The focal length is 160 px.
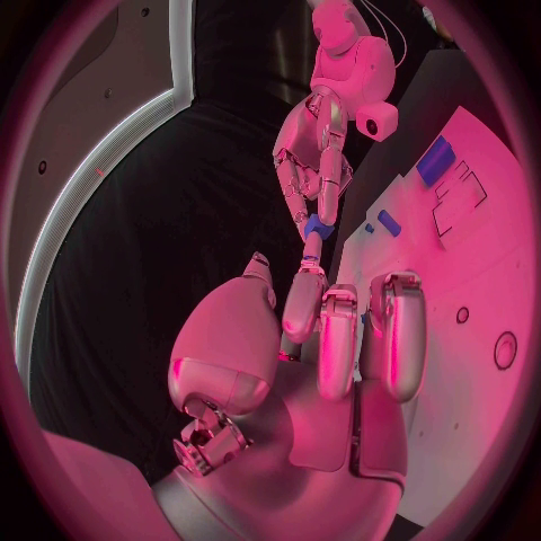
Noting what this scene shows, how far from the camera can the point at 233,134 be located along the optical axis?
99.6 centimetres

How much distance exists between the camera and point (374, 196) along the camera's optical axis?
1.021ft

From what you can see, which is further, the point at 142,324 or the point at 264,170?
the point at 264,170

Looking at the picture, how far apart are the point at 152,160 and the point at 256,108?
895 mm

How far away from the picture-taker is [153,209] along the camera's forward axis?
741mm

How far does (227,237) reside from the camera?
774 millimetres

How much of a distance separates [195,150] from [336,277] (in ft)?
3.81

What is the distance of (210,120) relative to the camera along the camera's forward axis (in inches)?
40.68

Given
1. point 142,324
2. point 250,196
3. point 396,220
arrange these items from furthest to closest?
point 250,196, point 142,324, point 396,220

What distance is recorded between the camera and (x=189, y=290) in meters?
0.67

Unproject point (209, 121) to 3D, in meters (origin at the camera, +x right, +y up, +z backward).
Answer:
(-0.554, 1.044, -1.028)

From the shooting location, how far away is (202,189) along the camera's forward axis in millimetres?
826

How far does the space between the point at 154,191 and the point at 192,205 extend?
32.2 cm

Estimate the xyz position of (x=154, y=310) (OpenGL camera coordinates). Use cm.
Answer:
(-57.2, -15.5, -60.8)

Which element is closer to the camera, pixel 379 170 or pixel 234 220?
pixel 379 170

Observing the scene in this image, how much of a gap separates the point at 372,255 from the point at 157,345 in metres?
0.85

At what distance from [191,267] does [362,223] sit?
2.393 feet

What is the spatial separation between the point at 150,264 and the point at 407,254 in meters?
0.97

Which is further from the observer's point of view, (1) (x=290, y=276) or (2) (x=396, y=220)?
(1) (x=290, y=276)

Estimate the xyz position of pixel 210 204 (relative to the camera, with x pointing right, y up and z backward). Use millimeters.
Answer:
(-358, 304, -808)

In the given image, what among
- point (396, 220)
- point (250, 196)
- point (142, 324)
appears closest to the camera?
point (396, 220)

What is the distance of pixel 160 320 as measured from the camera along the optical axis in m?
0.60

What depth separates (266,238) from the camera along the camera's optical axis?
0.81 m
